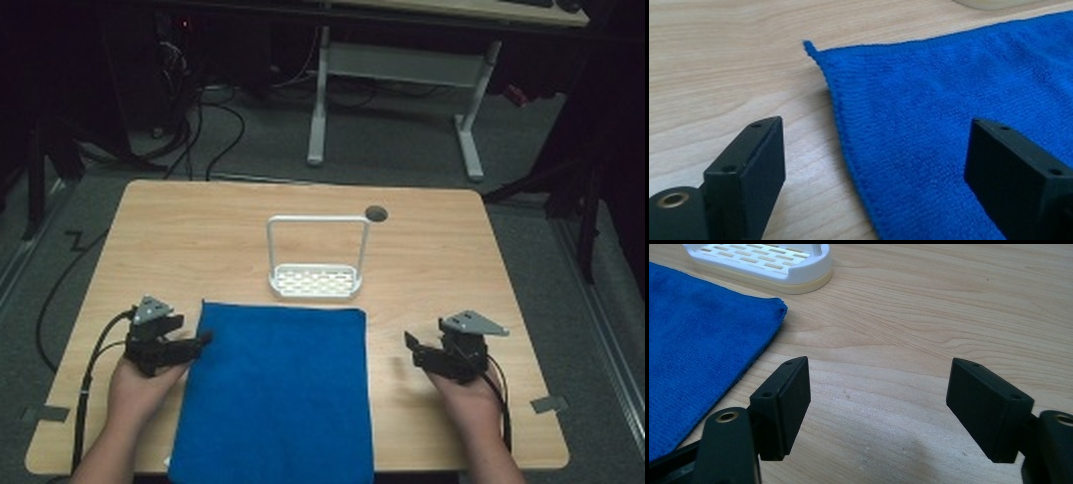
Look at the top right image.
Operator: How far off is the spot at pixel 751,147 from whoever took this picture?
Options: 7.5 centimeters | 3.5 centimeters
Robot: 7.5 centimeters
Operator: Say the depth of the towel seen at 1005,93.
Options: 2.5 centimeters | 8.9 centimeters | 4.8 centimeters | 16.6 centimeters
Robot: 16.6 centimeters
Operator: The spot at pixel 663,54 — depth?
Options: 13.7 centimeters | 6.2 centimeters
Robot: 13.7 centimeters
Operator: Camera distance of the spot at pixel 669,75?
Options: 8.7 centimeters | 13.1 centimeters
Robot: 13.1 centimeters
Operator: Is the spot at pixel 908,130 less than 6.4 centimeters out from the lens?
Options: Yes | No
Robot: No
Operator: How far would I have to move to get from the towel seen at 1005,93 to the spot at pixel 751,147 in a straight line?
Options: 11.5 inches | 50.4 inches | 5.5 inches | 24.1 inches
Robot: 5.5 inches
